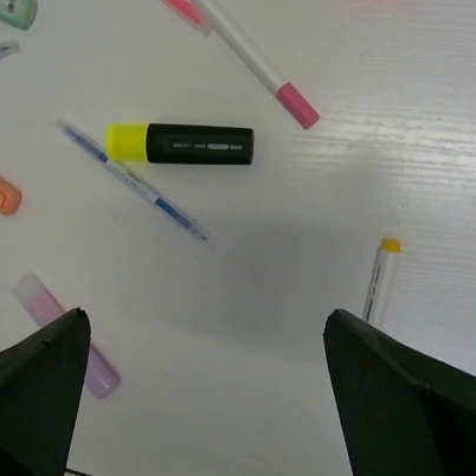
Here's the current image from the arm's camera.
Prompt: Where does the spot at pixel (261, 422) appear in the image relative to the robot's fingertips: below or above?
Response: The spot at pixel (261, 422) appears below the robot's fingertips in the image.

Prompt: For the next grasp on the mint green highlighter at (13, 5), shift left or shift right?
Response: Left!

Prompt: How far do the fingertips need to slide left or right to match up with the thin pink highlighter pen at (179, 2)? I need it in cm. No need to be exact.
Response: About 2cm left, I think.

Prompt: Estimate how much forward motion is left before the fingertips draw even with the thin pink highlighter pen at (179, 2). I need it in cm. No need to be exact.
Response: 25cm in the pointing direction.

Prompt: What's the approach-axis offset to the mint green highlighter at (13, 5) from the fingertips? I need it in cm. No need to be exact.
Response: The mint green highlighter at (13, 5) is 28cm ahead.

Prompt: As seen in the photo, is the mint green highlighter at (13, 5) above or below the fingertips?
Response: In the photo, the mint green highlighter at (13, 5) is above the fingertips.

